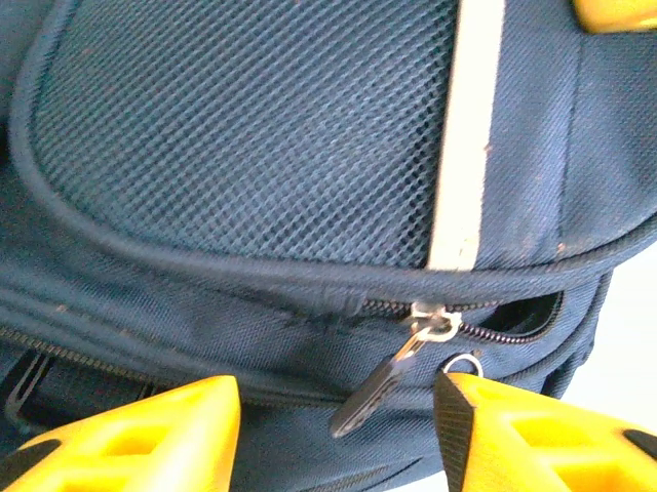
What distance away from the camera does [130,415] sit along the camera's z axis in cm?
7.1

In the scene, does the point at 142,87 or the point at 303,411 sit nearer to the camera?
the point at 142,87

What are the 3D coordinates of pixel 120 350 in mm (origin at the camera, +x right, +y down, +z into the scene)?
(-55, 27, 104)

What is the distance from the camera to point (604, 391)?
26.4cm

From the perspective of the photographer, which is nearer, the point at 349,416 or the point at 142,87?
the point at 142,87

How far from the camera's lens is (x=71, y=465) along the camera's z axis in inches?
2.25

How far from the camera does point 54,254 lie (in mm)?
101

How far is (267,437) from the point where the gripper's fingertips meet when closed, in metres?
0.04

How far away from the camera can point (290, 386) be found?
118 millimetres

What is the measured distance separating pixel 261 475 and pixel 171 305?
0.208ft

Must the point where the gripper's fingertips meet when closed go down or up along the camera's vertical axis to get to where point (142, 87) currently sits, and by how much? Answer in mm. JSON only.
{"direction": "up", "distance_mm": 71}

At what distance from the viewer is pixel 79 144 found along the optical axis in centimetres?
9.1

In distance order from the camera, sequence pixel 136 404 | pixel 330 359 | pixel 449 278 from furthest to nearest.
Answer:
pixel 330 359 → pixel 449 278 → pixel 136 404

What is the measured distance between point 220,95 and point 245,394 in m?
0.08

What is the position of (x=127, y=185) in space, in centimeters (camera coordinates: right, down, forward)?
(-4.6, -1.4, 9.0)

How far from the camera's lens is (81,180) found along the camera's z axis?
90mm

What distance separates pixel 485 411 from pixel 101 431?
0.07m

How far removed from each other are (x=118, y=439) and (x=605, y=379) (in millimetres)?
305

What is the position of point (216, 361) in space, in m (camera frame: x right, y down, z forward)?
(-0.032, 0.032, 0.110)

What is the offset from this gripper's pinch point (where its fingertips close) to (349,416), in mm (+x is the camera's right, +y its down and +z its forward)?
(3, 14, 19)

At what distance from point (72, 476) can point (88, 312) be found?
0.05 metres

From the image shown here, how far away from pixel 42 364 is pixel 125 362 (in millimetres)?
28

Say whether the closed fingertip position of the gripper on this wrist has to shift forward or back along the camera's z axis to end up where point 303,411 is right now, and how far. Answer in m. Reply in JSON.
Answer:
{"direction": "forward", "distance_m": 0.029}

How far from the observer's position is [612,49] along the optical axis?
104 millimetres

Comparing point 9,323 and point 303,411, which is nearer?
point 9,323

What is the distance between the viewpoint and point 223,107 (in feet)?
0.30

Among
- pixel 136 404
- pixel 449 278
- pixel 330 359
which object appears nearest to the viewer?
pixel 136 404
